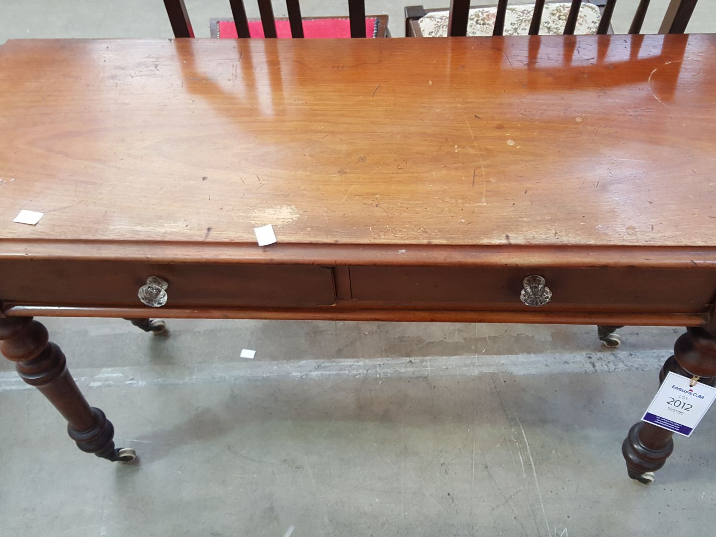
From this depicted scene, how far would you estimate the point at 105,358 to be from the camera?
5.14 feet

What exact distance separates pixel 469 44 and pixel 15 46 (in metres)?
0.81

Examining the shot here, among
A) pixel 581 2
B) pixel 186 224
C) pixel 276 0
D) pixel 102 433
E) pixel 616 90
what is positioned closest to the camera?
pixel 186 224

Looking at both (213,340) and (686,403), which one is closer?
(686,403)

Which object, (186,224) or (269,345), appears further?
(269,345)

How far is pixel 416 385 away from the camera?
148 cm

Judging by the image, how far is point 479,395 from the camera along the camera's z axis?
1.46 m

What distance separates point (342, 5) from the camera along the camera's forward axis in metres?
2.64

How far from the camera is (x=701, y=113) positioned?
3.10 ft

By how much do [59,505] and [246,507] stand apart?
0.40 metres

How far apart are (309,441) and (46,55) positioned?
3.04 feet

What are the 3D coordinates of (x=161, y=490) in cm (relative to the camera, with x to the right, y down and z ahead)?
(-42, 47, 134)

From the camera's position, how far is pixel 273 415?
144cm

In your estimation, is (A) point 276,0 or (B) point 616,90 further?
(A) point 276,0

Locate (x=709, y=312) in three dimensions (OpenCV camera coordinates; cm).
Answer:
(50, 6, 88)

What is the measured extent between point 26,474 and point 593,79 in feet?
4.55

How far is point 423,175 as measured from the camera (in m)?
0.88

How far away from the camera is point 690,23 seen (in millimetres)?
2321

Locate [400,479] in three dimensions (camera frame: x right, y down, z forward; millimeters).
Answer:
(90, 449, 1333)

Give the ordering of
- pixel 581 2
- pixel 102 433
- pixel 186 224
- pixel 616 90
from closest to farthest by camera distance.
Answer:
pixel 186 224 → pixel 616 90 → pixel 102 433 → pixel 581 2

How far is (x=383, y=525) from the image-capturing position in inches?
50.2

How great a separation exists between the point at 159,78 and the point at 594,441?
1.15 meters

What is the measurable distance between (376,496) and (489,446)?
0.27 m
